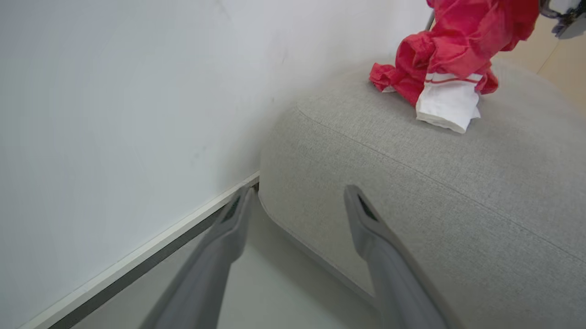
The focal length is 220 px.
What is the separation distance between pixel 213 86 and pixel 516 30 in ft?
1.358

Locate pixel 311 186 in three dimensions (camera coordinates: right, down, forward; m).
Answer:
(0.028, 0.019, 0.332)

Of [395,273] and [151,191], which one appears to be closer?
[395,273]

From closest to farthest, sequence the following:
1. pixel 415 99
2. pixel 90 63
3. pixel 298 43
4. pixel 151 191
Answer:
pixel 90 63 < pixel 415 99 < pixel 151 191 < pixel 298 43

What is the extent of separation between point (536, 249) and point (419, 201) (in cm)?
11.6

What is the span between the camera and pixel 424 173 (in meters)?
0.260

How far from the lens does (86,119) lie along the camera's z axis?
0.245m

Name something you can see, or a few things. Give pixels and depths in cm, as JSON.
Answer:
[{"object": "grey seat", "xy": [412, 183], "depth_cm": 26.2}, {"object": "white wall", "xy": [115, 114], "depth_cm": 26.6}, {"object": "red garment", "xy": [451, 43], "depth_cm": 28.0}]

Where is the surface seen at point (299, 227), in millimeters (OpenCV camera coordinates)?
(12, 93, 391)

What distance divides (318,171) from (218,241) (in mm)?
251

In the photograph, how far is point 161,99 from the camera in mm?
302

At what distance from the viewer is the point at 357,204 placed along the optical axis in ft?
0.304

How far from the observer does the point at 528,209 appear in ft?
0.729

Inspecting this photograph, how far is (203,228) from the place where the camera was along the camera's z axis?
50.6 cm

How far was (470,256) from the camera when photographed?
23.5 cm

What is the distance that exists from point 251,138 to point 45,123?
0.327 m

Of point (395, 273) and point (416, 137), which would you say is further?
point (416, 137)

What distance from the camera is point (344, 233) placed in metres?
0.329
